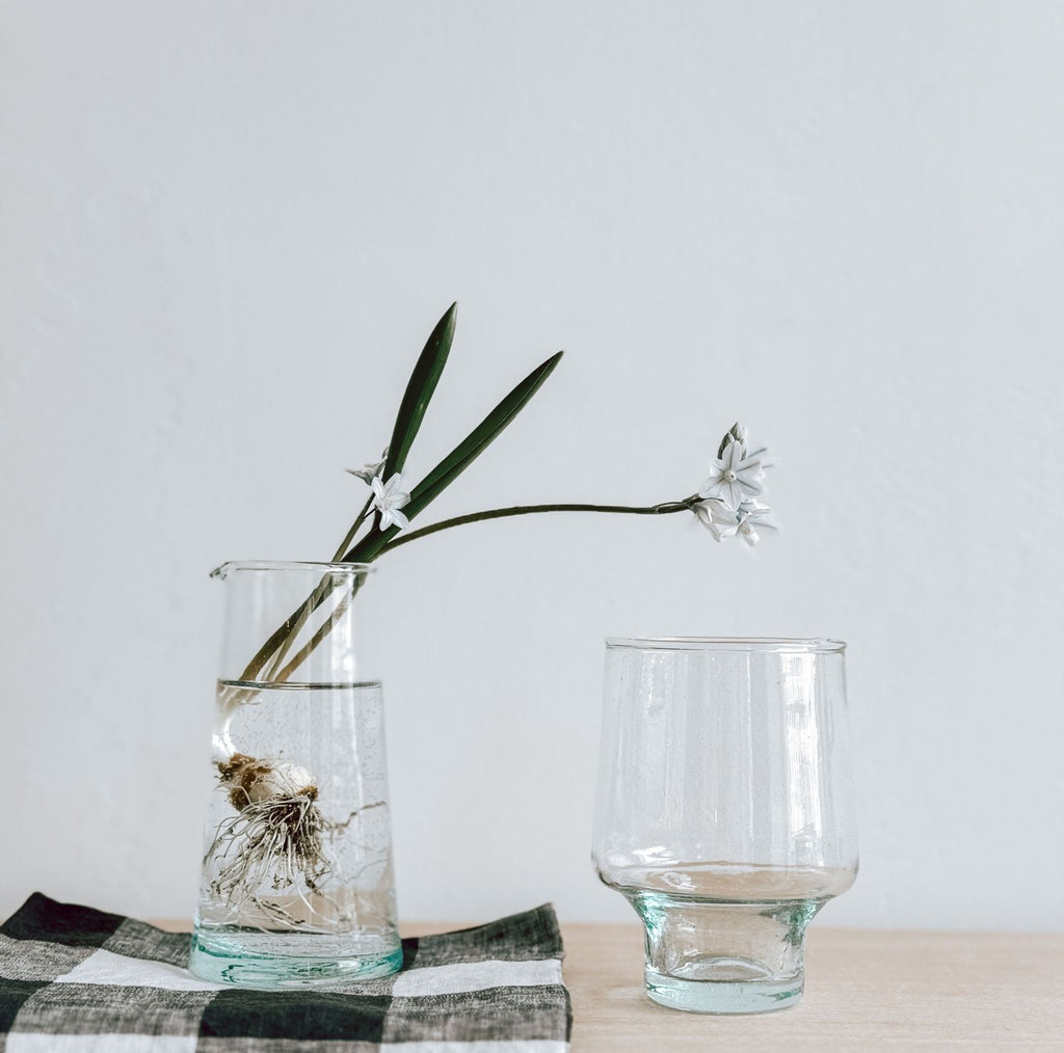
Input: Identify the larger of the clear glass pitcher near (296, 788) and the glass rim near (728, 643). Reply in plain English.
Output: Between the clear glass pitcher near (296, 788) and the glass rim near (728, 643), the one that would be longer end to end is the clear glass pitcher.
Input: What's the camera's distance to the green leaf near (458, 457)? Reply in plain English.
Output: In this image, the depth of the green leaf near (458, 457) is roughly 619 millimeters.
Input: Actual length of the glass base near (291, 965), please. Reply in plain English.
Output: End to end, the glass base near (291, 965) spans about 71 millimeters.
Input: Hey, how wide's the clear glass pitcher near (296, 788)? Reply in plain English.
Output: To grasp the clear glass pitcher near (296, 788), the gripper must open about 58 millimeters.
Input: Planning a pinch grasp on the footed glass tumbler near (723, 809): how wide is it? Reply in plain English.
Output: Edge to edge, the footed glass tumbler near (723, 809) spans 83 millimeters.
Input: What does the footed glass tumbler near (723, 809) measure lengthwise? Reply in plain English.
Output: Measured end to end, the footed glass tumbler near (723, 809) is approximately 120 millimeters.
